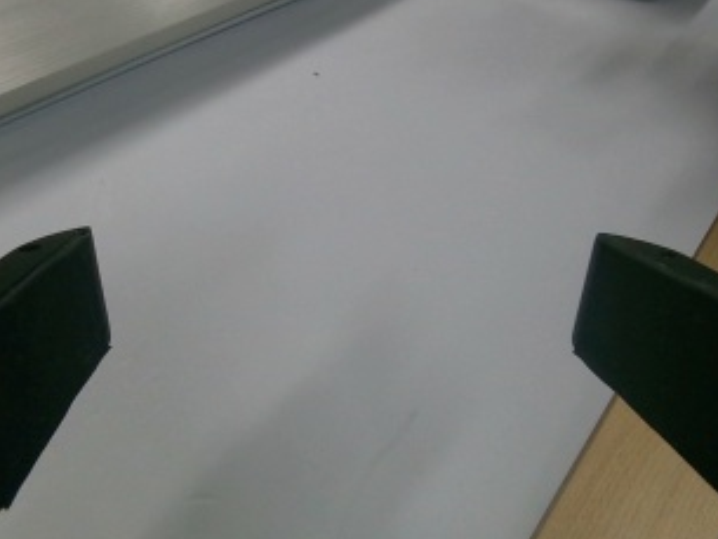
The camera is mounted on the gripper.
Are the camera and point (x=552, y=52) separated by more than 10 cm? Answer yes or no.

yes

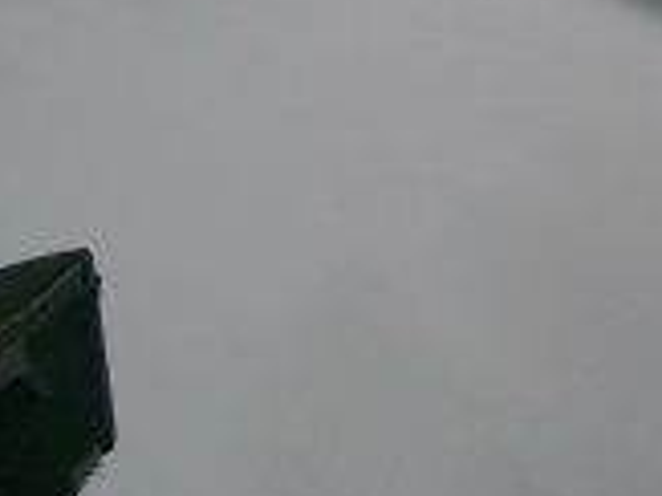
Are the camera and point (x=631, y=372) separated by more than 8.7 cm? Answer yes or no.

yes

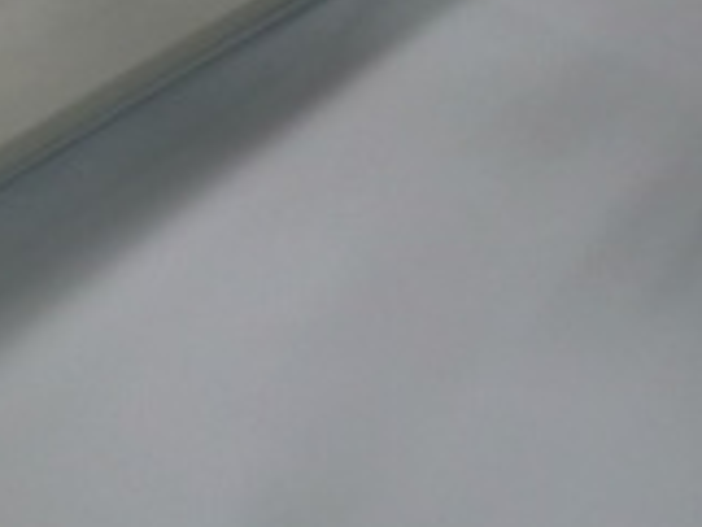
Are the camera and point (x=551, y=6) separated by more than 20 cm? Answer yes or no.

yes

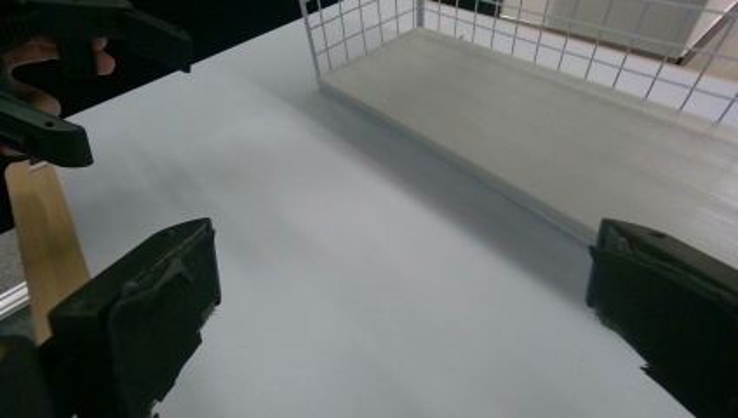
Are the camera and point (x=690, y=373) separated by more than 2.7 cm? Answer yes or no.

yes

